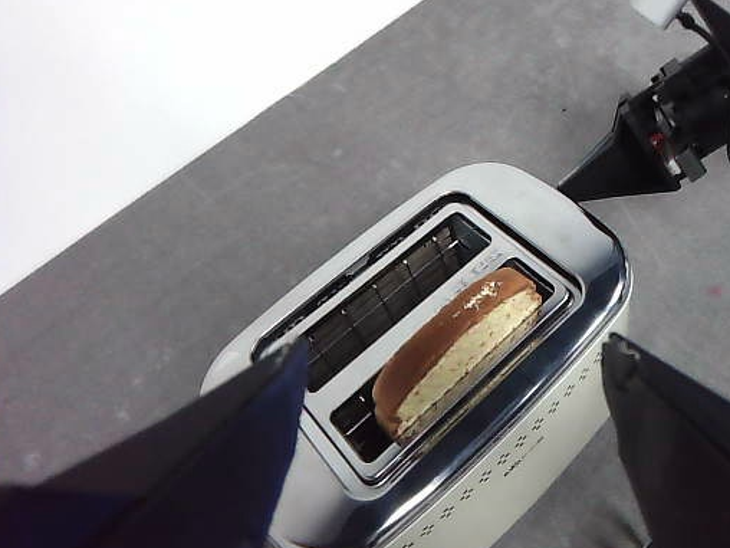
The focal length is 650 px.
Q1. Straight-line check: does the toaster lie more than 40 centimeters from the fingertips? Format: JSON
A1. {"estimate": false}

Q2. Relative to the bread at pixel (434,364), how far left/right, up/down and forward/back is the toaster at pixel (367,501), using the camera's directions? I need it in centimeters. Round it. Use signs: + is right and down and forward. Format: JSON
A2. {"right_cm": -3, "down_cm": 7, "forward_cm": 0}

